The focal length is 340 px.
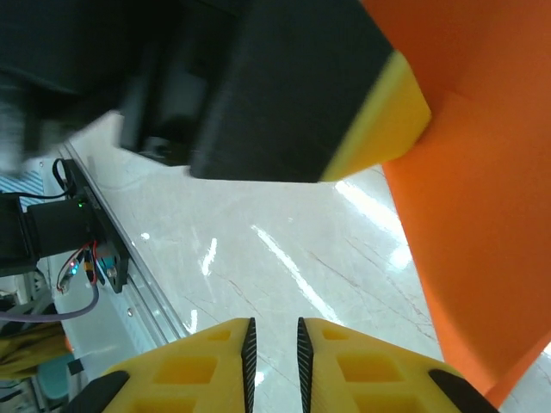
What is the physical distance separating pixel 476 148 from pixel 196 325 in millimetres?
234

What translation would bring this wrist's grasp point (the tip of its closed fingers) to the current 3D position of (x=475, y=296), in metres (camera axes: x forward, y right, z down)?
(0.015, 0.064, -0.007)

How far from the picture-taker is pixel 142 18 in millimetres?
72

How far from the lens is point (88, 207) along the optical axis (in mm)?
402

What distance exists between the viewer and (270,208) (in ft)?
0.57

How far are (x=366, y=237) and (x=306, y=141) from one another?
2.55 inches

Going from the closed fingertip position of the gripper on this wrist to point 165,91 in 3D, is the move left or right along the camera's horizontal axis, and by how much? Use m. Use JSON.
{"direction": "left", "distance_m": 0.028}

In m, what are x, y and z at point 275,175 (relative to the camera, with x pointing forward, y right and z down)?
(0.089, 0.001, -0.009)

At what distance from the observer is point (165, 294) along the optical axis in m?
0.30

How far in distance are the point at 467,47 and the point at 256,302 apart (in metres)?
0.16

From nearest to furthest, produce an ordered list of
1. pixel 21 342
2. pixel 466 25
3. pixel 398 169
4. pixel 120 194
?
1. pixel 466 25
2. pixel 398 169
3. pixel 120 194
4. pixel 21 342

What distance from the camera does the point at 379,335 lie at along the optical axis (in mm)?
139

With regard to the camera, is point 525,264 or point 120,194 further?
point 120,194

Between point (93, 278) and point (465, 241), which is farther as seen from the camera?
point (93, 278)

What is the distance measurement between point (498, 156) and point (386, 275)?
5.7cm

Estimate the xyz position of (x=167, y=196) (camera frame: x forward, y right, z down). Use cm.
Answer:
(26.2, -8.1, -0.9)

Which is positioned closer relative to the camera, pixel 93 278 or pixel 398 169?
pixel 398 169

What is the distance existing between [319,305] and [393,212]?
6.3 centimetres

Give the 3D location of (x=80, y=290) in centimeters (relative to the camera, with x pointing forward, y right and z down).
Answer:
(57.9, -32.9, 14.3)

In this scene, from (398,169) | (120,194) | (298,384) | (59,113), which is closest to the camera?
(59,113)

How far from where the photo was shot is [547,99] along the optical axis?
86 mm

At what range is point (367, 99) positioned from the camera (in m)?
0.08

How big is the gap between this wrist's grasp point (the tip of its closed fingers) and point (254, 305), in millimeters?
112

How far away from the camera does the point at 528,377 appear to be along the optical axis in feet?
0.33

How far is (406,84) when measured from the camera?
0.08 m

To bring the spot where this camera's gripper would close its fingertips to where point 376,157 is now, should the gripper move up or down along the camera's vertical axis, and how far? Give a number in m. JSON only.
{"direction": "up", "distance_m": 0.050}
